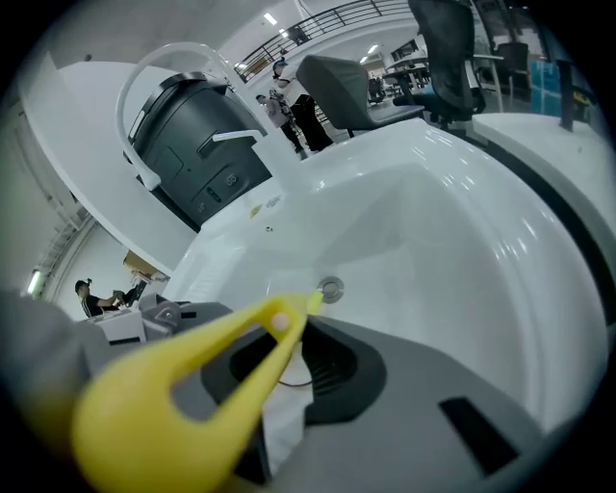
camera to the spot at (417, 224) longer than camera to the spot at (180, 219)?
(1) Yes
(2) No
2

I want to know how far the spot at (415, 129) is from the camera.
(1) 16.3 centimeters
(2) 6.2 centimeters
(3) 10.0 centimeters
(4) 26.5 centimeters
1

Please tell me whether the spot at (409, 144) or the spot at (180, 316) is farther from the camera.
(1) the spot at (180, 316)
(2) the spot at (409, 144)
2

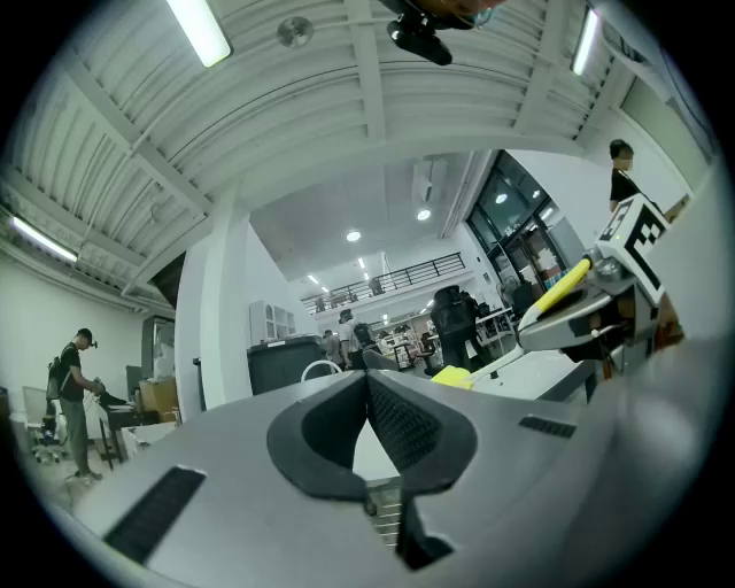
camera to the spot at (493, 242) longer than camera to the spot at (356, 173)?
(1) Yes
(2) No
1

I want to know how far the spot at (310, 248) is from the camera.
(1) 623.9 centimeters
(2) 922.1 centimeters
1

Please tell me whether the spot at (281, 342) or the spot at (516, 271) is farther from the camera.
(1) the spot at (281, 342)
(2) the spot at (516, 271)
2

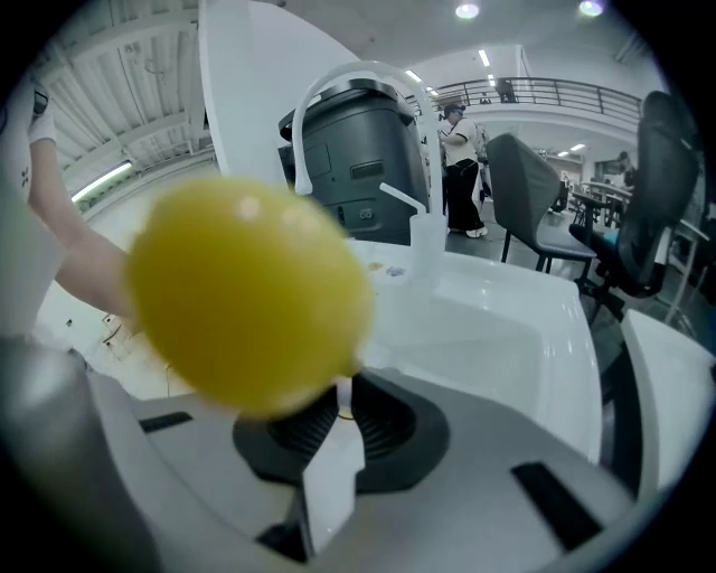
camera to the spot at (437, 153) longer than camera to the spot at (387, 235)?
(1) Yes
(2) No
2

I want to know how far the spot at (351, 215) is from the camera.
(1) 582.7 centimeters
(2) 137.1 centimeters
(3) 282.7 centimeters
(4) 66.5 centimeters
4

Please tell me whether the spot at (472, 240) or the spot at (357, 159) is farther from the camera.
(1) the spot at (357, 159)
(2) the spot at (472, 240)
2

